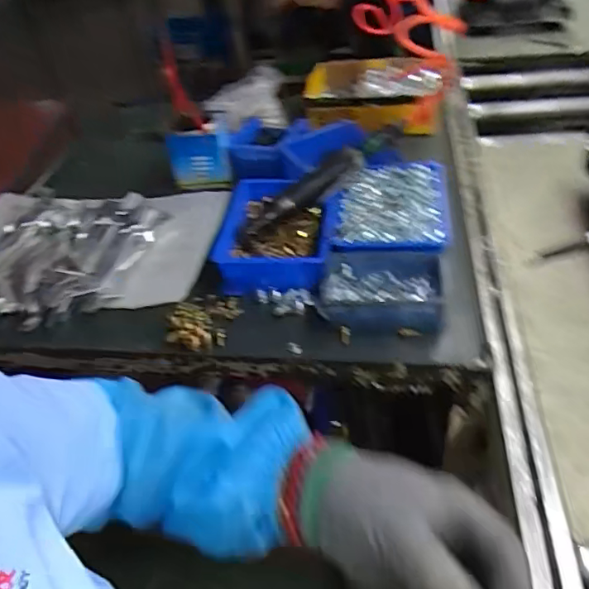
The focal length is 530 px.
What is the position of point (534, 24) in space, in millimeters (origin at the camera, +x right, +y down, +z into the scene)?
(601, -676, 1317)

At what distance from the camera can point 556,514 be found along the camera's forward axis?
459mm

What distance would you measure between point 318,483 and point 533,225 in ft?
1.997

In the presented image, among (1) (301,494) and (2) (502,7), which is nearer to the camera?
(1) (301,494)

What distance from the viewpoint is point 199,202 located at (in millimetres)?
896

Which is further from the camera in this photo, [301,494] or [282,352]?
[282,352]

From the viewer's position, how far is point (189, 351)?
0.632 metres

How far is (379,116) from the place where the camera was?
3.192ft

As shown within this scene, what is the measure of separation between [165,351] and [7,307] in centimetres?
25.8

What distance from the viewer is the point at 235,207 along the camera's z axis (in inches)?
32.08

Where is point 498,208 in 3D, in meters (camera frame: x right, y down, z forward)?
(0.324, -0.136, 0.836)

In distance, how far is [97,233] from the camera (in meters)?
0.799

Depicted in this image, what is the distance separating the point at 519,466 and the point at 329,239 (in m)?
0.334

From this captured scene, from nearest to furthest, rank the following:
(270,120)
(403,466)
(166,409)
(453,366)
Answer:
(403,466) < (166,409) < (453,366) < (270,120)

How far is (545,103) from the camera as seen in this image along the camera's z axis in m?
1.111

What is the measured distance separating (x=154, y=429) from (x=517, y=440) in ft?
1.181

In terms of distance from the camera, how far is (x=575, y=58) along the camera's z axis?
1.227 metres

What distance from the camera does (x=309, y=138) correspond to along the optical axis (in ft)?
2.889

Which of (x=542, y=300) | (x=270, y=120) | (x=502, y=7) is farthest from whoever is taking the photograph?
(x=502, y=7)

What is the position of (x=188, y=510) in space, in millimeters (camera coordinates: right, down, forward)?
(-72, 146, 355)

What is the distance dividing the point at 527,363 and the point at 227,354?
0.344 m

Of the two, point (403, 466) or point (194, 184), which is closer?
point (403, 466)

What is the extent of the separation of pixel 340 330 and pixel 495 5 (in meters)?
1.150
